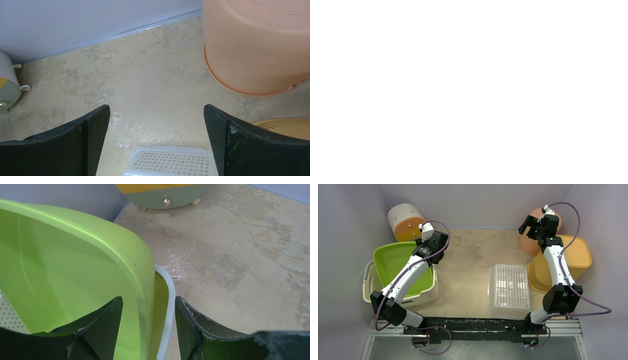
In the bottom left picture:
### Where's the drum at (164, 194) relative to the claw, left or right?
From what I can see, right.

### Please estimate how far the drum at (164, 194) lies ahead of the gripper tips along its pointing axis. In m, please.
About 0.328m along the axis.

